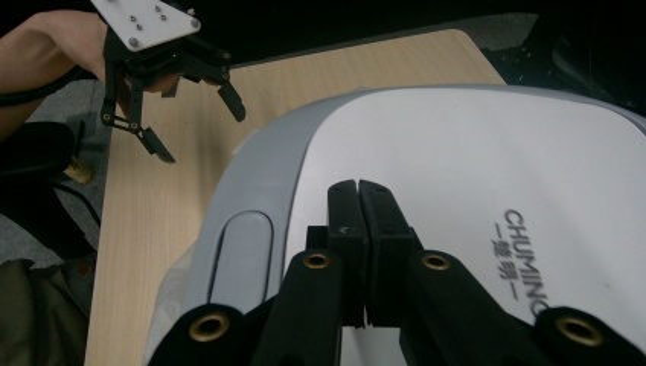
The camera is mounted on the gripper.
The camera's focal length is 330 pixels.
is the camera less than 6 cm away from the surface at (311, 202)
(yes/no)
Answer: no
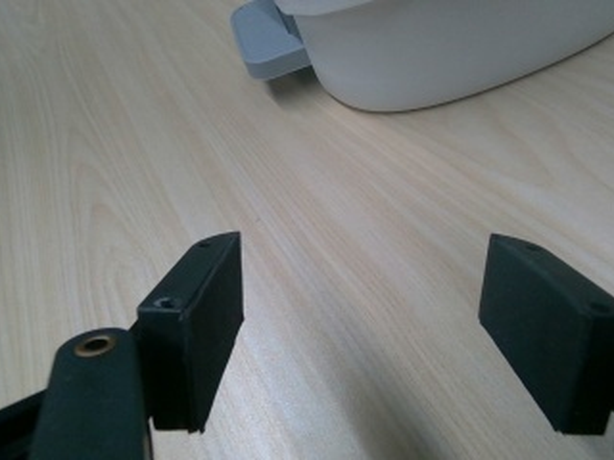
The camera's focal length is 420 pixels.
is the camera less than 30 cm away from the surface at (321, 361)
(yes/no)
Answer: yes
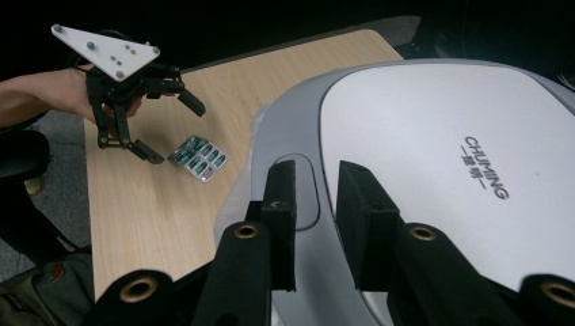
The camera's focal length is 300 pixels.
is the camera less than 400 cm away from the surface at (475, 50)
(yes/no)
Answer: yes
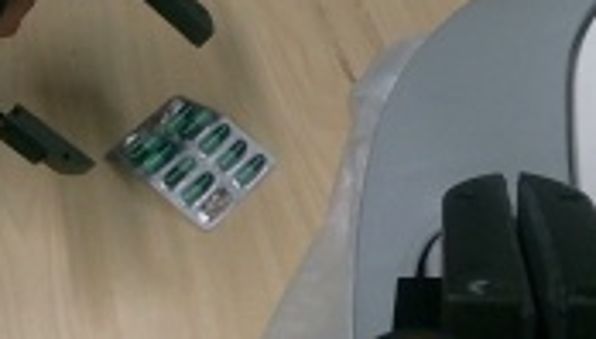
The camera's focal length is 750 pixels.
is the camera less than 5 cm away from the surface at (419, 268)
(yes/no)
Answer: no
